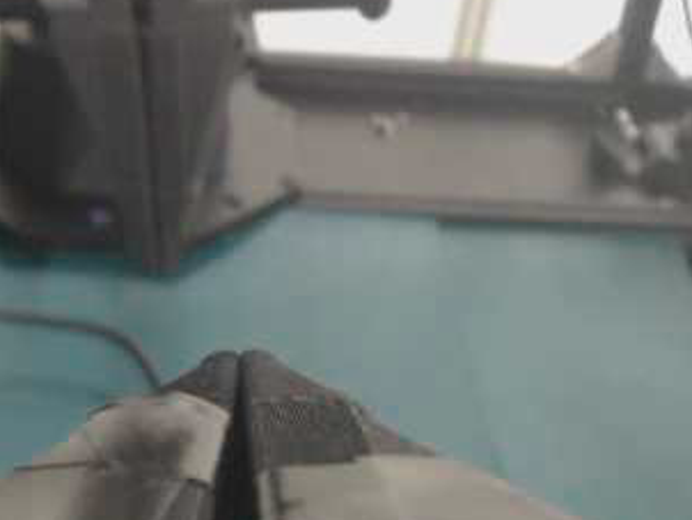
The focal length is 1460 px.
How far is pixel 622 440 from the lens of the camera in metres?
0.648

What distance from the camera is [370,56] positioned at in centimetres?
92.9

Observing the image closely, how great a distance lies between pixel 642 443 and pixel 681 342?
0.290 ft

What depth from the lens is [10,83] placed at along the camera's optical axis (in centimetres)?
71.8

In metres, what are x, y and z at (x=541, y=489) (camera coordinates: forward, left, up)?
(0.612, -0.082, -0.096)

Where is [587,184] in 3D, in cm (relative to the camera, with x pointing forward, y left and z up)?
(84.4, -13.7, 4.3)

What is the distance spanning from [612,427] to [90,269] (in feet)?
0.846

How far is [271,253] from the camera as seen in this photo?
0.740 meters

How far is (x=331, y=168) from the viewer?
823 mm

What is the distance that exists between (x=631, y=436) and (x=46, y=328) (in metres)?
0.267

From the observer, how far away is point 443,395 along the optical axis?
0.659 m

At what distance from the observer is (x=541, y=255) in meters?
0.771

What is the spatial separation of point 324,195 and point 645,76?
0.845 ft

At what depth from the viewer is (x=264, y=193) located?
0.761 m

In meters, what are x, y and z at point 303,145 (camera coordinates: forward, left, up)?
(0.841, 0.024, 0.066)

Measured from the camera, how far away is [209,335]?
0.674m

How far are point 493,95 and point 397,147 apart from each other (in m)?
0.105
